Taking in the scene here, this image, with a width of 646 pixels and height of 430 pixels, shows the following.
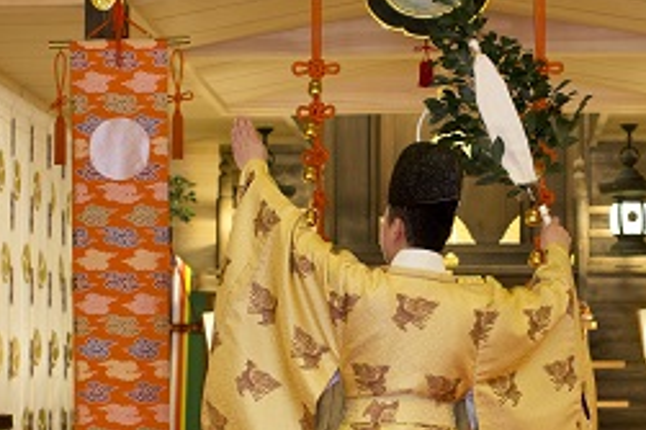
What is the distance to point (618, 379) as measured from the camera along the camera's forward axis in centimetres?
1007

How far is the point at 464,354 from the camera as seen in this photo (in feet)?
15.0

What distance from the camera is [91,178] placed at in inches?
241

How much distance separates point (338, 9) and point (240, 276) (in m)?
2.65

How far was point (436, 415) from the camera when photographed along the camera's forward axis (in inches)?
182

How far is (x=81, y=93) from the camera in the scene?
20.3ft

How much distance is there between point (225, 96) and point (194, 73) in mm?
671

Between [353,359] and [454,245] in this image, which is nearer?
[353,359]

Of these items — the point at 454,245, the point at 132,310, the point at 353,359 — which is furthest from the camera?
the point at 454,245

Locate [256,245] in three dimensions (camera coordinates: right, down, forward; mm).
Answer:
(-166, 77, 4687)

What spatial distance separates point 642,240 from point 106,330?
4.65 m

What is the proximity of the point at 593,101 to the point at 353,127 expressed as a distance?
200 cm

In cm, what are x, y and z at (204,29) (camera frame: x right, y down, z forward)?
(-45, -70, 722)

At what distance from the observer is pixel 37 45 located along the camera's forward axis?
7556mm

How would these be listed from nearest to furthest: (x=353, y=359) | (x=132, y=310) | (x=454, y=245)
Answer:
(x=353, y=359)
(x=132, y=310)
(x=454, y=245)

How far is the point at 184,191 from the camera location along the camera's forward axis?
10.2m

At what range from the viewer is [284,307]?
15.1 ft

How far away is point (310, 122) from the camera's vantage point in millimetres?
5797

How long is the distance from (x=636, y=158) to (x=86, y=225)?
452cm

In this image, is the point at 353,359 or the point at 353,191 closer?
the point at 353,359

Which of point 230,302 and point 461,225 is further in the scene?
point 461,225

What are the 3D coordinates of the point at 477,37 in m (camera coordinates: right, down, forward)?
(0.40, -0.46, 4.88)

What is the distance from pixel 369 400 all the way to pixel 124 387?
1.65 meters
